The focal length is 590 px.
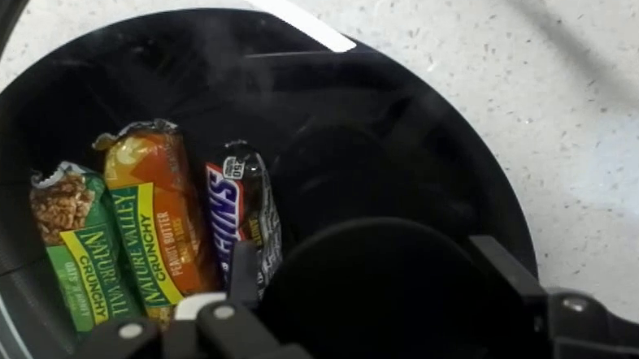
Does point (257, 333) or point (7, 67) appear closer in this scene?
point (257, 333)

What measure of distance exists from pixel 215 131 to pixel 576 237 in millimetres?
191

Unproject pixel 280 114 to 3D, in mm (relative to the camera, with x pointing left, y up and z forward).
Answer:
(20, 31, 291)

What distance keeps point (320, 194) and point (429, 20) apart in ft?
0.32

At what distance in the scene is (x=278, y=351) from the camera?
0.325 ft

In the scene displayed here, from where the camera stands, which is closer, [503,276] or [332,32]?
[503,276]

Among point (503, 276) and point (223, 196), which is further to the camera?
point (223, 196)

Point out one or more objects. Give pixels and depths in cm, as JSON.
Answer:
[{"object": "green bar", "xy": [85, 265], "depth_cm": 29.7}, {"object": "orange bar", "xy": [159, 208], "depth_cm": 28.6}]

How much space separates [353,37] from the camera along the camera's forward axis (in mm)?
292

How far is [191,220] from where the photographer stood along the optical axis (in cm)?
29.2

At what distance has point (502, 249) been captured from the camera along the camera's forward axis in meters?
0.17

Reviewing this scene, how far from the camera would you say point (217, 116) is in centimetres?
29.1

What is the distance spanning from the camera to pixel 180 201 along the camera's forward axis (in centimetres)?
28.7

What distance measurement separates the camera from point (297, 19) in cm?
29.0

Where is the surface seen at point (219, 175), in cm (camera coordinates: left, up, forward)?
(4.9, 0.2, 28.5)

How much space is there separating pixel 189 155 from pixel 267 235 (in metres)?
0.06

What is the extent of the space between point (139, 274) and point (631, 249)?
25.1cm

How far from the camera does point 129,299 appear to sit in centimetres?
30.7
